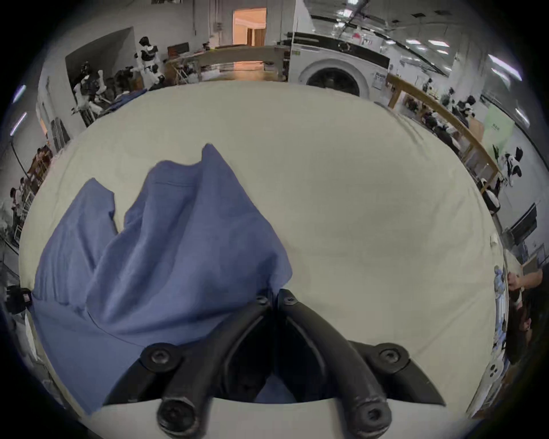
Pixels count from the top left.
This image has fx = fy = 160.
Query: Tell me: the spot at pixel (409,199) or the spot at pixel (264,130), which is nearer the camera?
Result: the spot at pixel (409,199)
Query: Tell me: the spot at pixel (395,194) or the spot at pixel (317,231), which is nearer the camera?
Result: the spot at pixel (317,231)
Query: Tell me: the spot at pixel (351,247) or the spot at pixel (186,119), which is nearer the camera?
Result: the spot at pixel (351,247)
